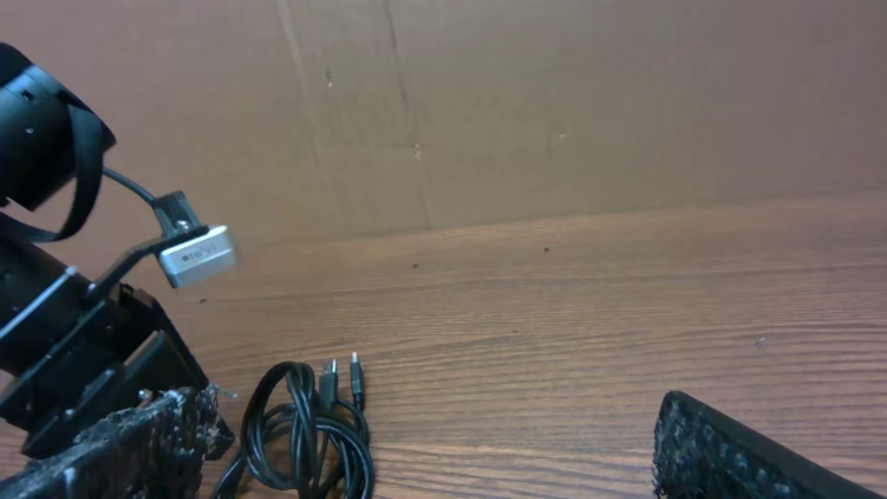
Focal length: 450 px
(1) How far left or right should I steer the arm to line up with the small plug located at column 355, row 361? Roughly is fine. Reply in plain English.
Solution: 7 cm to the left to line up with the small plug located at column 355, row 361.
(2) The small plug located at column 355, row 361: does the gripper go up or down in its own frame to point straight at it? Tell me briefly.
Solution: Shift down.
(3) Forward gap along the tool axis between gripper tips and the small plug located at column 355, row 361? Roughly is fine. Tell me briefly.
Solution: 24 cm more.
